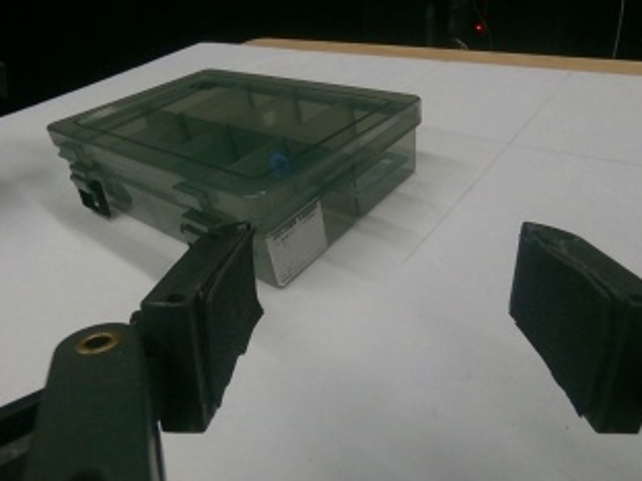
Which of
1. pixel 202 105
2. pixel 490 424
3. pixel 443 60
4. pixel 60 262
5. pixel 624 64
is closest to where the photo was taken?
pixel 490 424

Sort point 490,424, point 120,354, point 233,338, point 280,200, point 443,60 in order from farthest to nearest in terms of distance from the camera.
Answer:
point 443,60 → point 280,200 → point 490,424 → point 233,338 → point 120,354

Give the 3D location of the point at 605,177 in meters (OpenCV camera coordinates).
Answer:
(0.161, -0.036, 0.242)

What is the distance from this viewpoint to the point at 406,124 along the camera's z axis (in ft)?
0.806

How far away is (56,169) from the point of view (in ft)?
1.188

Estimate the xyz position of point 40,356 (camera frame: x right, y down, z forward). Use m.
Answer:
(-0.122, 0.051, 0.202)

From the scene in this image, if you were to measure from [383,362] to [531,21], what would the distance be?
1.648 m

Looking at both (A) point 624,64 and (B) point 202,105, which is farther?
(A) point 624,64

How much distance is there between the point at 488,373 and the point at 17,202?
0.329 metres

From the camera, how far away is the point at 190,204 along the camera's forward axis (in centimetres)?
20.5

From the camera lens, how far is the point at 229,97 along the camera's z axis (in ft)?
1.081

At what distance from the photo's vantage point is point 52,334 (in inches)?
8.33

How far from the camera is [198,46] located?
646 mm

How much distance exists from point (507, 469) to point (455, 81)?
0.346 m

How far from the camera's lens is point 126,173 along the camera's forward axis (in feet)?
0.804

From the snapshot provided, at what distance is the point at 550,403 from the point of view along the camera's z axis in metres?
0.144

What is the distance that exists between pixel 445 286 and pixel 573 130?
17.7cm

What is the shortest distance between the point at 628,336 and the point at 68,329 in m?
0.220

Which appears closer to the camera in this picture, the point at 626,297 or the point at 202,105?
the point at 626,297

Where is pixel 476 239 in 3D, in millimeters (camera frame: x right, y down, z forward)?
(77, -1, 217)

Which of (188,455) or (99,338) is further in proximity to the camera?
(188,455)

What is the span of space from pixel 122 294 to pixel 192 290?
17.3 cm

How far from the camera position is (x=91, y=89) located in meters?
0.539
